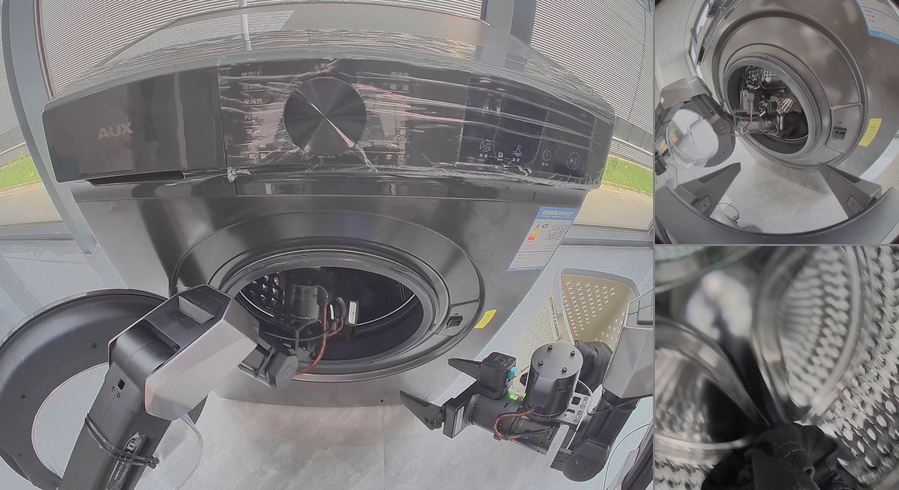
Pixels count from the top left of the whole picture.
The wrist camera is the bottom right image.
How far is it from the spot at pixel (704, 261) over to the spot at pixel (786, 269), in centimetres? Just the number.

9.9

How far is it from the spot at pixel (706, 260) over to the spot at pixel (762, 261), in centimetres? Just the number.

6.3

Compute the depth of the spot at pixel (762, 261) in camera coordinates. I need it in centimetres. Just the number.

16.6

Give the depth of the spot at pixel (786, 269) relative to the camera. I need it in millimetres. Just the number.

184

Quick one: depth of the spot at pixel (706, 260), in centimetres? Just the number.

14.2

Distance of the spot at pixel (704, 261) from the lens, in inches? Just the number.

5.6

